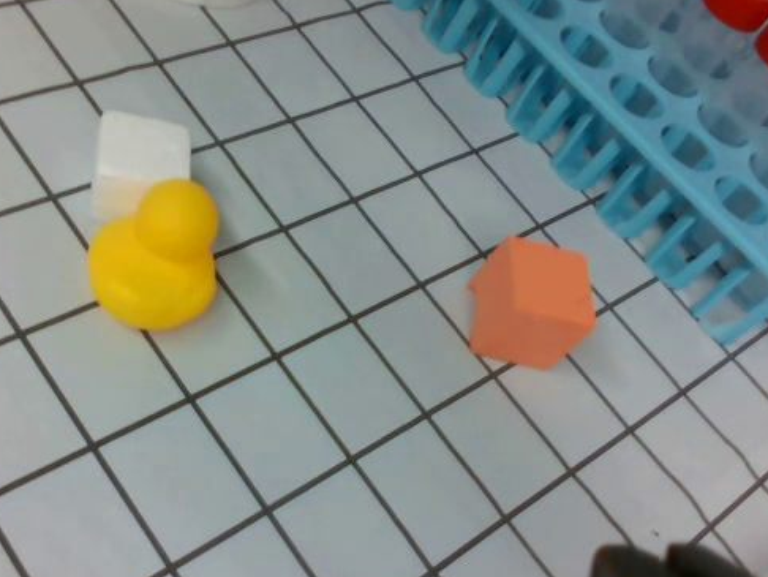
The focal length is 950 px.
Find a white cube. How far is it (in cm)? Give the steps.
Location: (141, 155)
Endpoints: (95, 167), (190, 167)
Span in the image = 190 - 95 = 95 px
Physical span ≈ 3.5 cm
Depth = focal length · physical span / span in the image = 950 · 3.5 / 95 = 35.0 cm
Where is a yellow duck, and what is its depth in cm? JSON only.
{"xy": [155, 261], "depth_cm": 33.4}
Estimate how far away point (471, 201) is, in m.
0.432
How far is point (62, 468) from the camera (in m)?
0.311
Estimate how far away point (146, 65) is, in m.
0.416
